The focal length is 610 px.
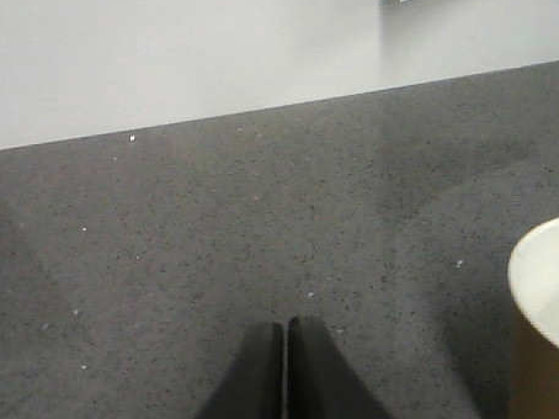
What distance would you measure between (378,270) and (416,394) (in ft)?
0.339

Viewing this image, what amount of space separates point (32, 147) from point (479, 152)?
1.449 feet

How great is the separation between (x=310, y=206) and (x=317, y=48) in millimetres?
199

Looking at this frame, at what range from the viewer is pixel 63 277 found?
46.3cm

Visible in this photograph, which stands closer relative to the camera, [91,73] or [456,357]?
[456,357]

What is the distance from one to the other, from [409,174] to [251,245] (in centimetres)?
14.8

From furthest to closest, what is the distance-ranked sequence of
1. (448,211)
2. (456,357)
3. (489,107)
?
(489,107) > (448,211) > (456,357)

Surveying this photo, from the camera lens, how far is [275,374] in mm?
94

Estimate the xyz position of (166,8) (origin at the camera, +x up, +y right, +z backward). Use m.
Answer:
(0.188, -0.105, -0.566)

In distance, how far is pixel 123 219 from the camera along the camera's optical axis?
512mm

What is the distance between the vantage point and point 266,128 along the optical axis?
0.607 meters

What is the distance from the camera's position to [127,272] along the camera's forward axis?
45.8 centimetres

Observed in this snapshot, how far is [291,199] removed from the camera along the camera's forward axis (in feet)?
1.663

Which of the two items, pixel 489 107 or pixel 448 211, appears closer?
pixel 448 211

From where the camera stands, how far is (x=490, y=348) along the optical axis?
1.212ft

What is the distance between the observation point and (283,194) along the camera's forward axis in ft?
1.683

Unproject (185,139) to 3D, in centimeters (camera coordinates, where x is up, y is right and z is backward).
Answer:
(7.0, -9.5, -60.8)

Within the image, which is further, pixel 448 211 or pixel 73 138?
pixel 73 138

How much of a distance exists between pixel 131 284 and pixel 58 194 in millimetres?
157

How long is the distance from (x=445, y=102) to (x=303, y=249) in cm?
24.0

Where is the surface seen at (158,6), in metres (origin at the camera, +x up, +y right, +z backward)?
(0.188, -0.113, -0.564)

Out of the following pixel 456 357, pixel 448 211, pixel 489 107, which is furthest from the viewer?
pixel 489 107

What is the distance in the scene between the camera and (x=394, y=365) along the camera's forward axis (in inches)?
14.33
